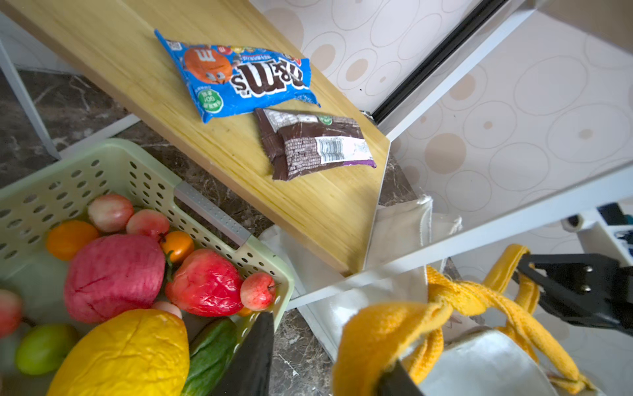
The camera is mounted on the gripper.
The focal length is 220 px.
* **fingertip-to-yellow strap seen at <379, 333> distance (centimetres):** 3
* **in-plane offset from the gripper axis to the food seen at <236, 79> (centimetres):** left: 6, up: 9
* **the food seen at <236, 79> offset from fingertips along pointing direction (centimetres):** 12
